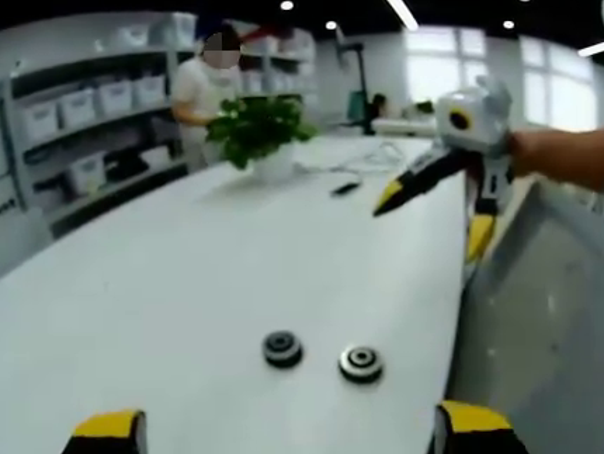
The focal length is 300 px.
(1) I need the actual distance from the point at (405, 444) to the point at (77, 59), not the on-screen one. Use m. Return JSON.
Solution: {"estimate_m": 2.516}
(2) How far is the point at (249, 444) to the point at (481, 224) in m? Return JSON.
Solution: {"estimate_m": 0.292}
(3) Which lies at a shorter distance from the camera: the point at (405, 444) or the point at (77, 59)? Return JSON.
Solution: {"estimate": "point at (405, 444)"}
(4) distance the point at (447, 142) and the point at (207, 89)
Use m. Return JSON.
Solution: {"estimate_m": 1.584}
